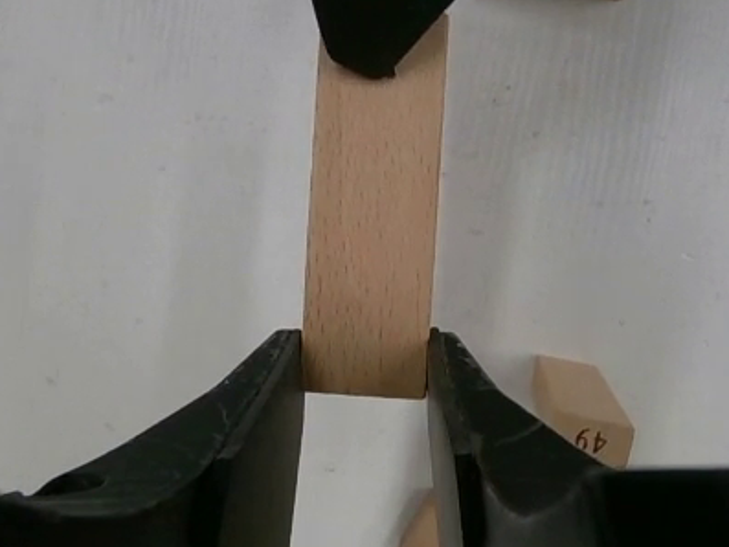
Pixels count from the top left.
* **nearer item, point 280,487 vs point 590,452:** Point 280,487
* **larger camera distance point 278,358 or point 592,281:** Point 592,281
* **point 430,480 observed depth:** 305mm
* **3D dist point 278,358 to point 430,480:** 198mm
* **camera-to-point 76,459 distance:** 330mm
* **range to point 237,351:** 311mm
